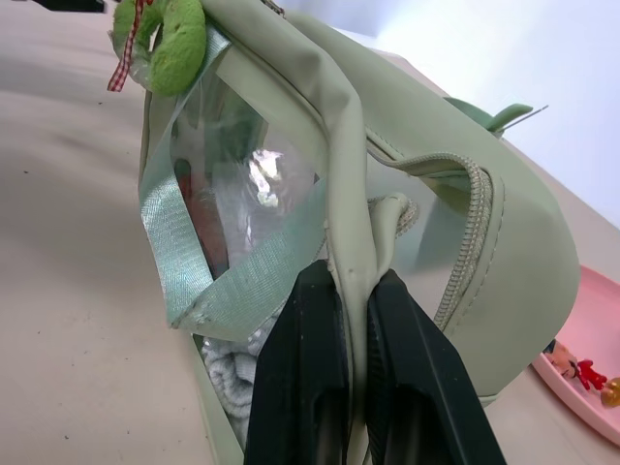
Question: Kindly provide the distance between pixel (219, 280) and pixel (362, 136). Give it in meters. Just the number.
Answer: 0.073

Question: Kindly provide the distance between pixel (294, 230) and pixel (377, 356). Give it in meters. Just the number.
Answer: 0.062

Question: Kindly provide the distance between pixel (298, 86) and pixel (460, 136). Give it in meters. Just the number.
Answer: 0.056

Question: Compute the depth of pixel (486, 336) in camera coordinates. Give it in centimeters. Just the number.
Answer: 10.4

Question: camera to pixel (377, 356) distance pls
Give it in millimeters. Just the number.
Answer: 66

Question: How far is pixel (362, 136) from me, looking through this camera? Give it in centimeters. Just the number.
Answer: 10.2

